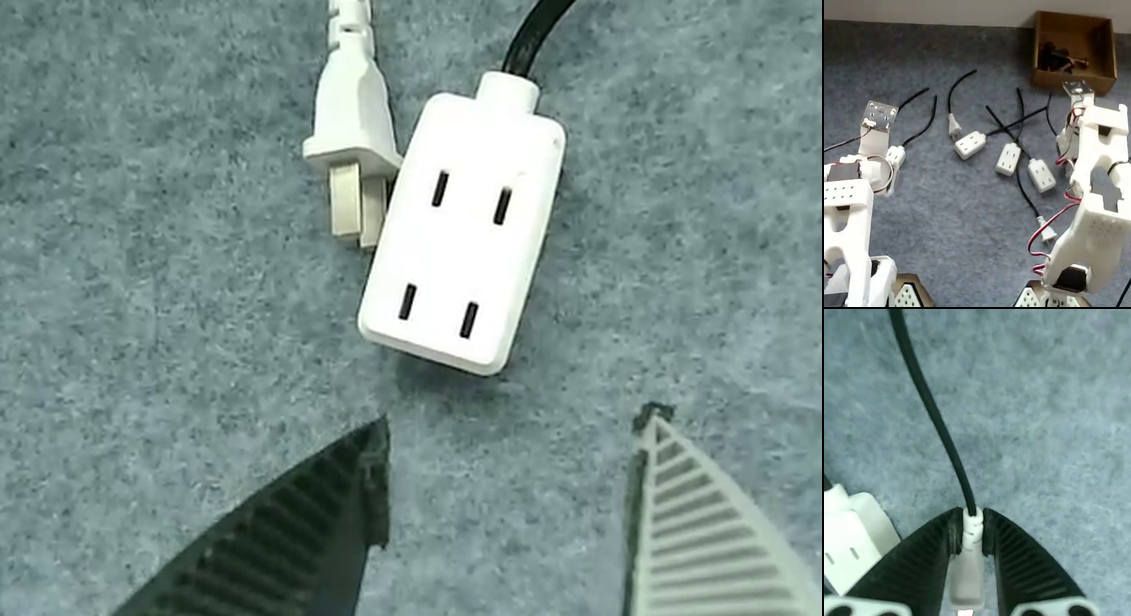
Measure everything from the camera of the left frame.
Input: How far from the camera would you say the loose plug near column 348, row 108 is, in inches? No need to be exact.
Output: It's 6 in away.
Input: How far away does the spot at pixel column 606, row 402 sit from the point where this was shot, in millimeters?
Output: About 160 mm.
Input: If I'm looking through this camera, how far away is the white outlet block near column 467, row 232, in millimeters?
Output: I'd say 145 mm.
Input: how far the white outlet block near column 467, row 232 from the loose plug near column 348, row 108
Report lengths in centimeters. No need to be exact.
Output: Estimated: 3 cm.
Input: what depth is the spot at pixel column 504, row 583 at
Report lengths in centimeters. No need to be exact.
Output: That's 17 cm.
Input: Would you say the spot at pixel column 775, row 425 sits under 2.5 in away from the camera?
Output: No
